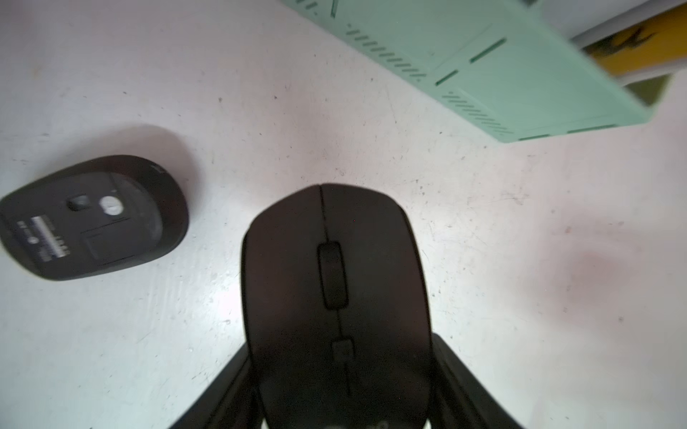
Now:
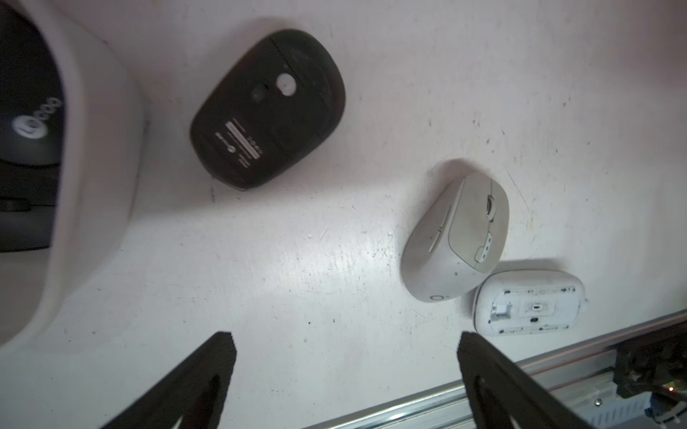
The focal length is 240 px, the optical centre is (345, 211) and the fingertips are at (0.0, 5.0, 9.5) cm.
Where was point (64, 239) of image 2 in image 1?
out of view
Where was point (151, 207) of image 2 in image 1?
out of view
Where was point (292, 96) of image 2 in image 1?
[116, 216]
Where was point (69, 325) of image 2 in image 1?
out of view
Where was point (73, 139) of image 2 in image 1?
out of view
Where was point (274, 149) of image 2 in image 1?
[84, 255]
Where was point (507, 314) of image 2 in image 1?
out of view
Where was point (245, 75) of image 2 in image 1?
[70, 184]
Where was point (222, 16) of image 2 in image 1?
[103, 109]
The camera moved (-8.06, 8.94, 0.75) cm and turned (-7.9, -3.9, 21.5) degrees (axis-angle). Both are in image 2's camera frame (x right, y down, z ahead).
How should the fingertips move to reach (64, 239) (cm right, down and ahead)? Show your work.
In image 1: out of view, so can't triangulate
Estimated depth: about 9.8 cm
Right of the camera = (x - centre x) * depth / focal length = (64 - 345) * 9.8 / 240 = -11.5 cm
Down from the camera = (y - centre y) * depth / focal length = (239 - 211) * 9.8 / 240 = 1.1 cm
From the fingertips = (right, down, depth) - fingertips = (-11.5, 1.1, 9.8) - (0.0, 5.0, 9.5) = (-11.5, -3.9, 0.3) cm
If I closed now, would that point be between the fingertips? no
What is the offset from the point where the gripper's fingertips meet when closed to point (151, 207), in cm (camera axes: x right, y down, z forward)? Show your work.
In image 1: out of view, so can't triangulate
Estimated depth: about 16.1 cm
Right of the camera = (x - centre x) * depth / focal length = (151 - 345) * 16.1 / 240 = -13.0 cm
Down from the camera = (y - centre y) * depth / focal length = (207 - 211) * 16.1 / 240 = -0.3 cm
From the fingertips = (right, down, depth) - fingertips = (-13.0, -0.3, 16.1) - (0.0, 5.0, 9.5) = (-13.0, -5.3, 6.6) cm
If I closed now, would that point be between the fingertips? no
